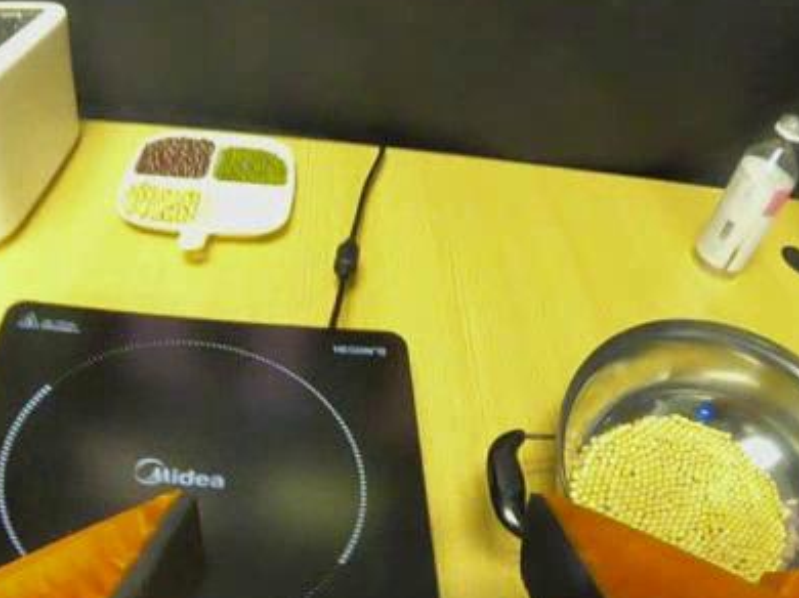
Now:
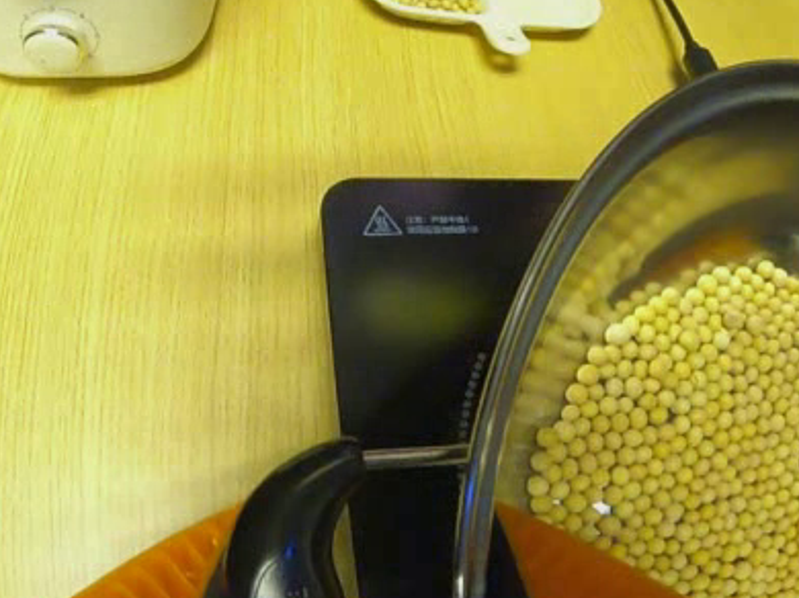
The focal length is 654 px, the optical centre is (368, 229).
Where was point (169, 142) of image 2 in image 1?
out of view
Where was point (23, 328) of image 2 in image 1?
out of view
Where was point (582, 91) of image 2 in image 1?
[247, 273]
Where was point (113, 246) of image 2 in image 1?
out of view
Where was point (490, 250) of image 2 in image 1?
[71, 343]
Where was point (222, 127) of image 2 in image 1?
[3, 281]
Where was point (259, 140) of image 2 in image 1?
[19, 289]
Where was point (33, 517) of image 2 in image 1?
out of view
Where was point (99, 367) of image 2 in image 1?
out of view
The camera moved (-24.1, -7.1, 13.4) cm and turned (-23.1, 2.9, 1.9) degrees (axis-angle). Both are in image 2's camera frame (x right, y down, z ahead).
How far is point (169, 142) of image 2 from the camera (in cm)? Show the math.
In image 1: out of view, so can't triangulate
Estimated depth ≈ 27.8 cm
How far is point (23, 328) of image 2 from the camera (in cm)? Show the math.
In image 1: out of view, so can't triangulate
Estimated depth ≈ 22.3 cm
